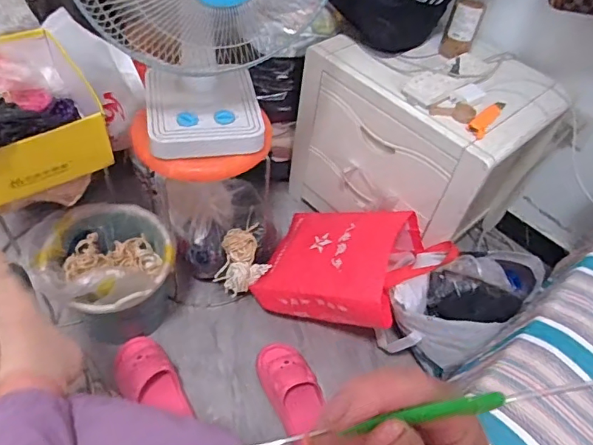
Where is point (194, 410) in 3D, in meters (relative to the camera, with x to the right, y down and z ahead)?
(-0.219, 0.401, 1.039)

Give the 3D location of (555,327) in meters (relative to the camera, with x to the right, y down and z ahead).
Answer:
(0.350, 0.142, 0.657)

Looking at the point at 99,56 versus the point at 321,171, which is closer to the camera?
the point at 99,56

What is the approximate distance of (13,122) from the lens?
0.76 meters

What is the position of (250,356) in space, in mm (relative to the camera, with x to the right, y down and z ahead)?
(-107, 312, 1130)

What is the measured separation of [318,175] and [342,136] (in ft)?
0.50

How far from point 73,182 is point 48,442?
0.50m

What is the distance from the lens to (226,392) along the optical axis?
42.09 inches

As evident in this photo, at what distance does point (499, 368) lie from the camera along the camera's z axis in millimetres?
618

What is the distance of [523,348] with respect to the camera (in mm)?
635

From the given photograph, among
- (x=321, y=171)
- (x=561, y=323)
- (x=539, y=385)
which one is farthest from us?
(x=321, y=171)

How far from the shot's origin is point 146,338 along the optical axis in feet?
3.57

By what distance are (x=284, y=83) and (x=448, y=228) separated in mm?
585

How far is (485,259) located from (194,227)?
669 mm

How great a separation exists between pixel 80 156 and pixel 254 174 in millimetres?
575

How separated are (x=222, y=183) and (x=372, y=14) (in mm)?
553

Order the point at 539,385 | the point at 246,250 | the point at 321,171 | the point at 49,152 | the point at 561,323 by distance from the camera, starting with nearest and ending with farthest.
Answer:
the point at 539,385 < the point at 561,323 < the point at 49,152 < the point at 246,250 < the point at 321,171

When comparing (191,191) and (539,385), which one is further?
(191,191)

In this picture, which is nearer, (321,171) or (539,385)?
(539,385)

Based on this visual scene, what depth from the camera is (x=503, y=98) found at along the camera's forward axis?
1.08 m

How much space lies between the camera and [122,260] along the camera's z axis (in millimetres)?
1049

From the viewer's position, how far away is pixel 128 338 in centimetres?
109.3

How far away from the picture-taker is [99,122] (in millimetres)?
809
